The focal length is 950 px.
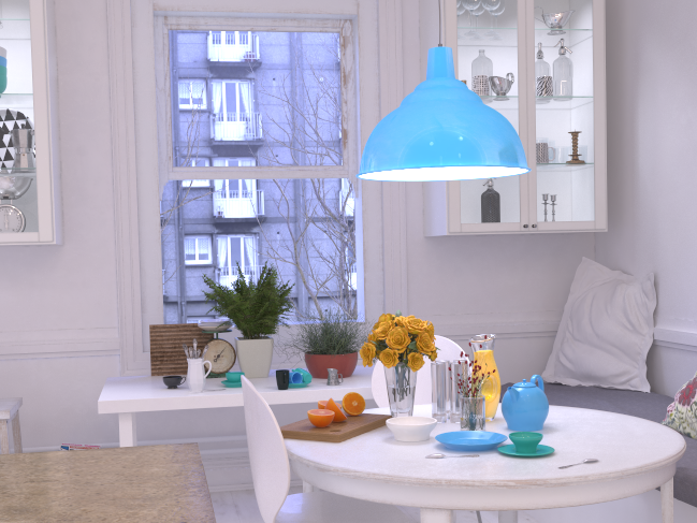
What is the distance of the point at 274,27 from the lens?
4.91 m

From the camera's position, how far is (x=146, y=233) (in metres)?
4.69

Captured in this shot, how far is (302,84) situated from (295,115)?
0.16 m

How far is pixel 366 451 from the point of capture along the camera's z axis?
2541 millimetres

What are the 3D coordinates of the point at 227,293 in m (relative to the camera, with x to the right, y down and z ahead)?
(-0.52, 0.14, 4.08)

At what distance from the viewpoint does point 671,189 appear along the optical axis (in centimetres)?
436

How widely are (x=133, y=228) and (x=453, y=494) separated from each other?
9.27 ft

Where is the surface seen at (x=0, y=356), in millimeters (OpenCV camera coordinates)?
(-1662, 451, 4502)

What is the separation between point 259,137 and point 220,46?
0.49m

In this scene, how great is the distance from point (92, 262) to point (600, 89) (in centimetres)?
261

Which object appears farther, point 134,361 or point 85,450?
point 134,361

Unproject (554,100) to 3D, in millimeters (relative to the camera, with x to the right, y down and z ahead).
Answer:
(993, -775, 4648)

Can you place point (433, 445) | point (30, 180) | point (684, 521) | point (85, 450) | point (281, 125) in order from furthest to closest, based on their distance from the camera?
point (281, 125) → point (30, 180) → point (684, 521) → point (433, 445) → point (85, 450)

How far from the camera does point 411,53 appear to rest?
4.91 metres

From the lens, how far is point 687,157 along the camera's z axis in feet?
13.9

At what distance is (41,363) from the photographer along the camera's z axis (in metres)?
4.55

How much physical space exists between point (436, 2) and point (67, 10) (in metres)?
1.76

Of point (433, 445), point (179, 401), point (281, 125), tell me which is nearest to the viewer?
point (433, 445)

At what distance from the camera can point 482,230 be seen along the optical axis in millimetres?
4578

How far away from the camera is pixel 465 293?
4976mm

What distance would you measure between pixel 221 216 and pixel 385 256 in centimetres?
341

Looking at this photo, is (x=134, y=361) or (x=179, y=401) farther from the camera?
(x=134, y=361)

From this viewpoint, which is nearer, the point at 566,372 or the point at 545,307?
the point at 566,372
